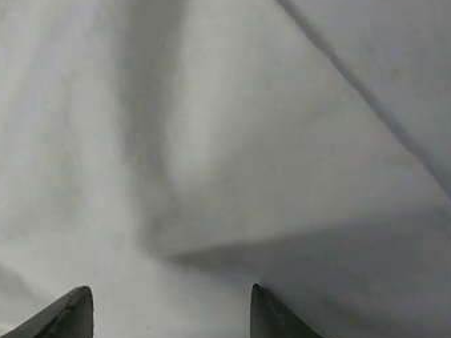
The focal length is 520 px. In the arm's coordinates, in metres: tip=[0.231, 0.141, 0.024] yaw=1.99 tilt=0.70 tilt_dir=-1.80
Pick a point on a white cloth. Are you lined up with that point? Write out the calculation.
White cloth: at (103, 113)
Going straight down, the gripper lands at: (198, 279)
Offset right in the image ≈ -0.034 m
Offset up in the image ≈ 0.046 m
Image right, in the arm's axes = (cos(yaw), sin(yaw)) = (cos(1.99), sin(1.99)) = (-0.407, 0.913)
Image up, in the arm's axes = (-sin(yaw), cos(yaw)) = (-0.913, -0.407)
Move = offset right · image right + offset up · image up = -0.034 · (-0.407, 0.913) + 0.046 · (-0.913, -0.407) = (-0.028, -0.050) m
New position = tip + move = (0.231, 0.141) + (-0.028, -0.050) = (0.203, 0.091) m
Distance to move = √((-0.028)² + (-0.050)²) = 0.057 m
Lined up (within 0.02 m)? 0.057 ≥ 0.02, so no
